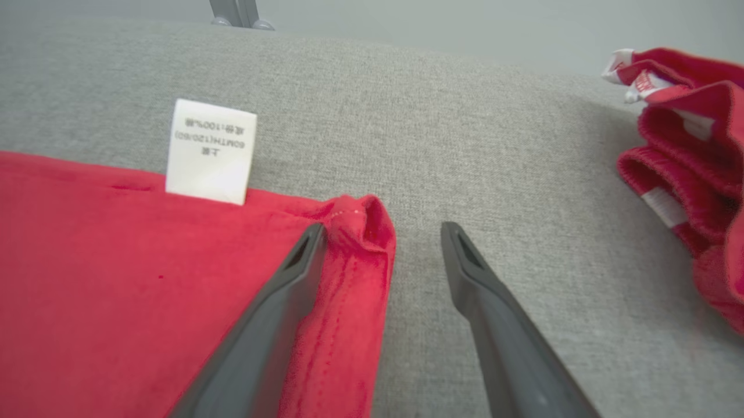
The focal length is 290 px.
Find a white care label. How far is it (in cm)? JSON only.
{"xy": [211, 150], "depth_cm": 9.8}
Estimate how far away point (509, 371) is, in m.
0.059
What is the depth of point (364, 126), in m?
0.146
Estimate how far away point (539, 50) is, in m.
0.469
